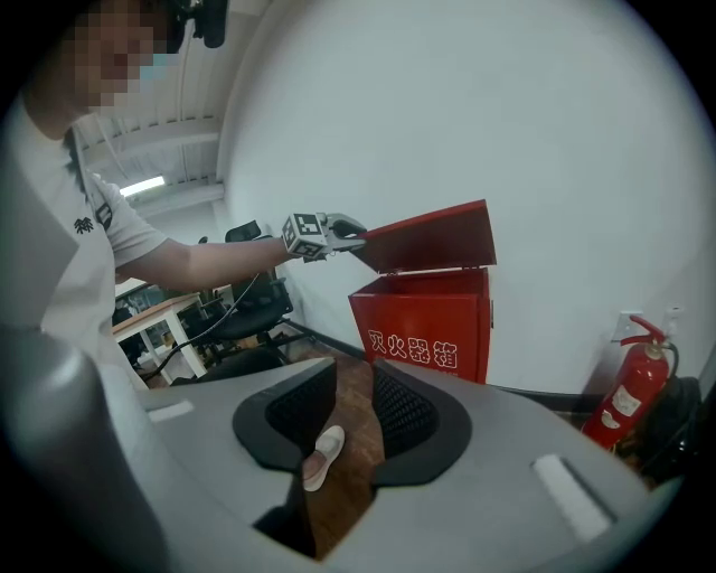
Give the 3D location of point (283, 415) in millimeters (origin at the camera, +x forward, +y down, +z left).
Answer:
(62, 61, 35)

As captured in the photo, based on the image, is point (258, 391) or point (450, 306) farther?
point (450, 306)

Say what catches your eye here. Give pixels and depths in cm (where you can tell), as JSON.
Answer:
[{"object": "lifted lid", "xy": [431, 237]}, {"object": "box", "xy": [431, 313], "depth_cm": 37.5}]

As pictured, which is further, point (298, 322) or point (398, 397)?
point (298, 322)

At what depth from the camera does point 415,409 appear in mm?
67

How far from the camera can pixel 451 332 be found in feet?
1.164

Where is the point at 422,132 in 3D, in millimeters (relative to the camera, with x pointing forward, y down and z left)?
(401, -469, -195)

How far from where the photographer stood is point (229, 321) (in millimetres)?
1200

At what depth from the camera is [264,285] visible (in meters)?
1.388

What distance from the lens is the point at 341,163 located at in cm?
66.2

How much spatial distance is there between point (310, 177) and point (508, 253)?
3.161 feet

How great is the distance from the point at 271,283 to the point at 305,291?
1.006 ft

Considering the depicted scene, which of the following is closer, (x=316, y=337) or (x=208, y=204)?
(x=316, y=337)

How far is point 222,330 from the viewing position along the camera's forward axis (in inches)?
42.72

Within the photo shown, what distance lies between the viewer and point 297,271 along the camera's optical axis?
48.46 inches

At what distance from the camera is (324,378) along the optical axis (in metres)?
0.094

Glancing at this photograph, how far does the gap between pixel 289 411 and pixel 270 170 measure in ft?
5.186

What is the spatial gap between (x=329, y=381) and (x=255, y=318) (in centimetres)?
135.9
